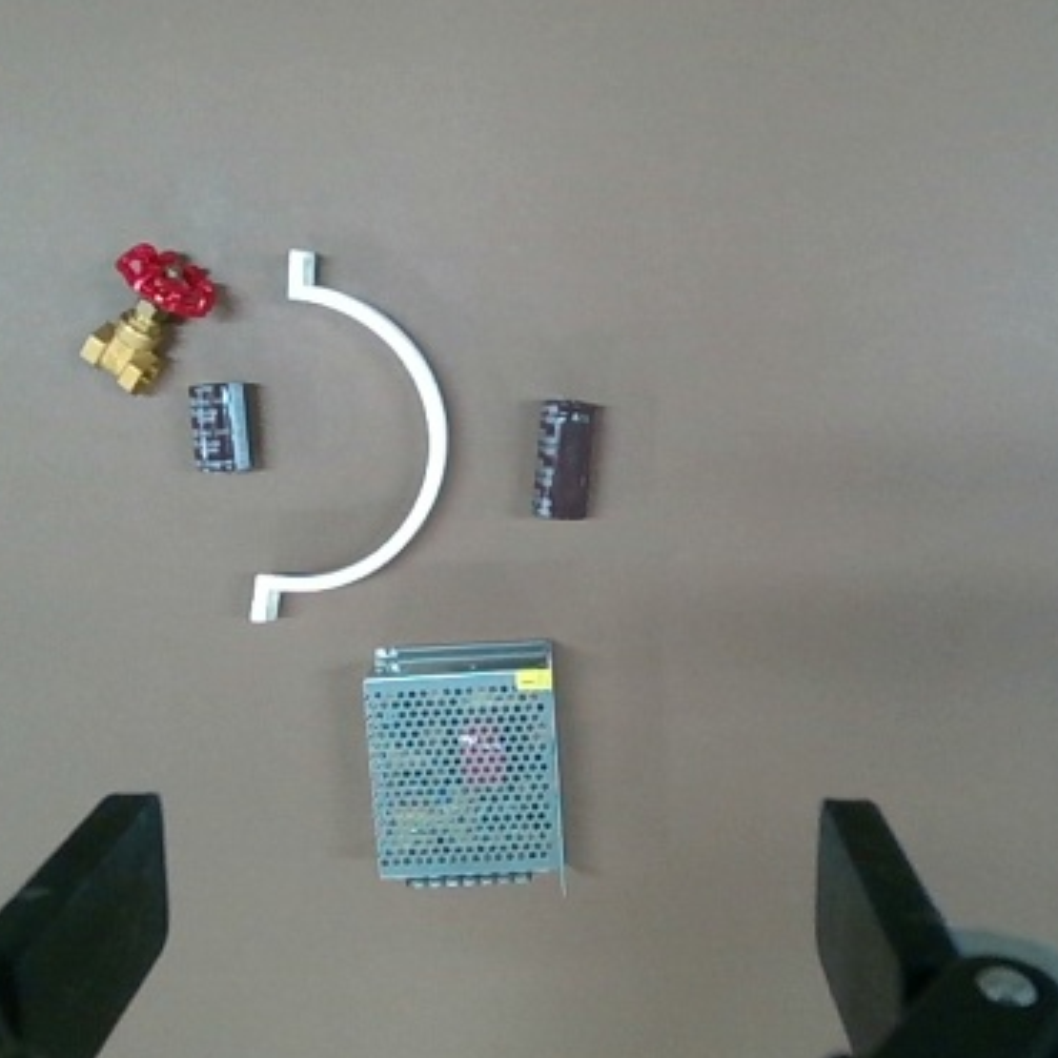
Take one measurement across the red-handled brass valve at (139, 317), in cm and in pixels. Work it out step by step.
Physical size ≈ 7.2 cm
Edge pixels: (103, 366), (185, 256)
Apparent size = √((185 - 103)² + (366 - 256)²) = 137 px
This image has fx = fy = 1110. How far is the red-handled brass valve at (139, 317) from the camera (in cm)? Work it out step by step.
Distance = focal length · physical size / apparent size = 1110 · 7.2 / 137 = 58.3 cm
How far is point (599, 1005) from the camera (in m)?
0.62
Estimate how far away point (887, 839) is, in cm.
13.7
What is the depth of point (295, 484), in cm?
60.6
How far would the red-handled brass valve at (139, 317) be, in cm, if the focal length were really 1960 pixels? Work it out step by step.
Distance = focal length · physical size / apparent size = 1960 · 7.2 / 137 = 103.0 cm
